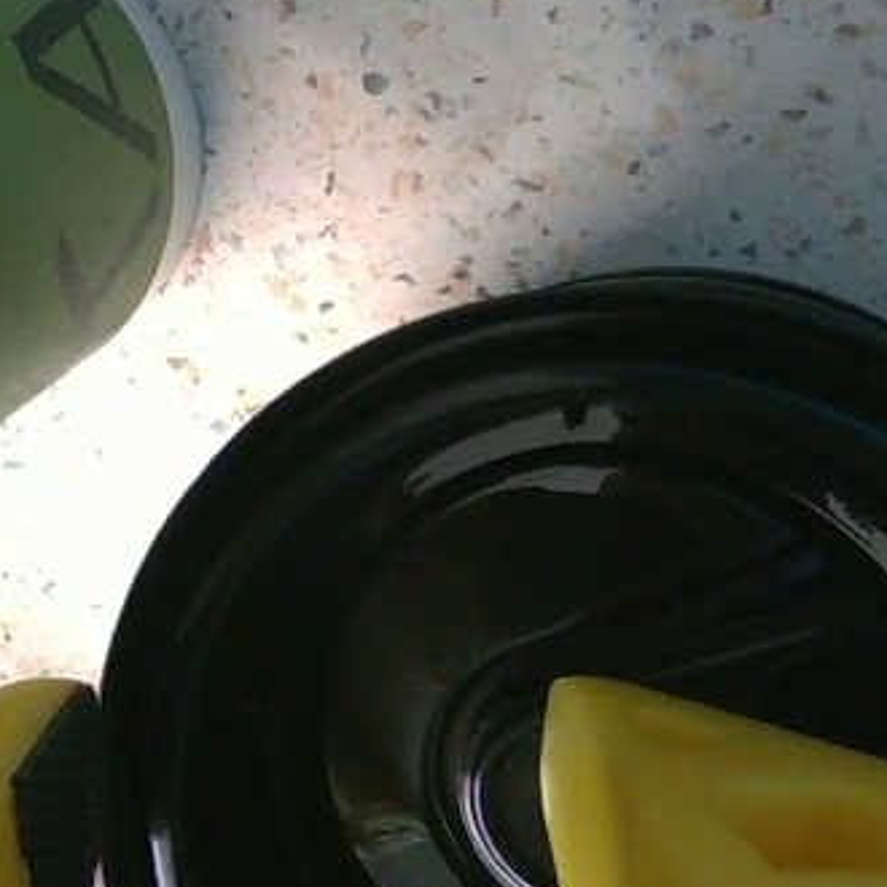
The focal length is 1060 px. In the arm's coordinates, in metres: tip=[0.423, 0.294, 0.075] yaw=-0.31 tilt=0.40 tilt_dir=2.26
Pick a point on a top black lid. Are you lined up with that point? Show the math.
Top black lid: pixel (646, 565)
Going straight down, the gripper lands at: (348, 670)
Gap right in the picture ≈ 0.026 m
Gap up in the picture ≈ 0.014 m
Picture right, in the arm's axes = (cos(yaw), sin(yaw)) = (cos(-0.31), sin(-0.31)) = (0.952, -0.305)
Picture up, in the arm's axes = (-sin(yaw), cos(yaw)) = (0.305, 0.952)
Move = gap right * picture right + gap up * picture up = 0.026 * (0.952, -0.305) + 0.014 * (0.305, 0.952) = (0.029, 0.005) m
Target = tip + move = (0.423, 0.294) + (0.029, 0.005) = (0.452, 0.299) m
Length of the move = sqrt(0.029^2 + 0.005^2) = 0.029 m
Lined up (within 0.02 m)? 0.029 >= 0.02, so no
